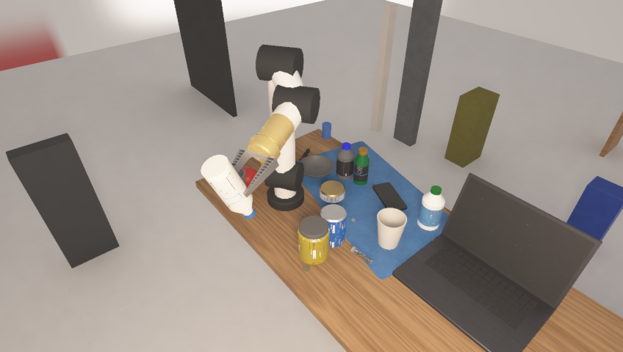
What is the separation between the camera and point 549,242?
954 mm

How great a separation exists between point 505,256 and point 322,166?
676 mm

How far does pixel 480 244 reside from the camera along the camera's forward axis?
42.64 inches

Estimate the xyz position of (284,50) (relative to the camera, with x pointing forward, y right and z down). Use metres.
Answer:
(0.997, -0.068, -0.319)

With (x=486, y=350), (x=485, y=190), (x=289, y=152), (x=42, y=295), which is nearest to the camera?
(x=486, y=350)

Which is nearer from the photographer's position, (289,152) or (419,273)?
(419,273)

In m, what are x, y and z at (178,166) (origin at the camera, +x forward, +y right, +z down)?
(2.834, -0.964, -0.072)

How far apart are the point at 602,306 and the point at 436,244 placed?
1.373 ft

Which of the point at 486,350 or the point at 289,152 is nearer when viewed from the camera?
the point at 486,350

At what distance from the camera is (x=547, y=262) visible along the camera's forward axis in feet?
3.158

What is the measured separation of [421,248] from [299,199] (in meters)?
0.402

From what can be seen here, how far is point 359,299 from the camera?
1003 millimetres

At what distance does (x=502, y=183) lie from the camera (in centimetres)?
265.7

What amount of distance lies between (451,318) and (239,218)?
2.201ft

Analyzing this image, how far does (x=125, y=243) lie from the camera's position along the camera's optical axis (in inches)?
88.47

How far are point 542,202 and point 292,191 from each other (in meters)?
1.986

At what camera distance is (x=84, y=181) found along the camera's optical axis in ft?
6.277

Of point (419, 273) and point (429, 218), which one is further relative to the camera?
point (429, 218)

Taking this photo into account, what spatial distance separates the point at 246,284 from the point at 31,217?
58.14 inches

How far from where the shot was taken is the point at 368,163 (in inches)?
51.91

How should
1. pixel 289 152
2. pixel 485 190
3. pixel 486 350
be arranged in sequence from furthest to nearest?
pixel 289 152
pixel 485 190
pixel 486 350

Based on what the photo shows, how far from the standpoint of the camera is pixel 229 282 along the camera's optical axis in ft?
6.650

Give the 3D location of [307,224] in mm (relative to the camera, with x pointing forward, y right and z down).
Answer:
(1053, -11, 131)
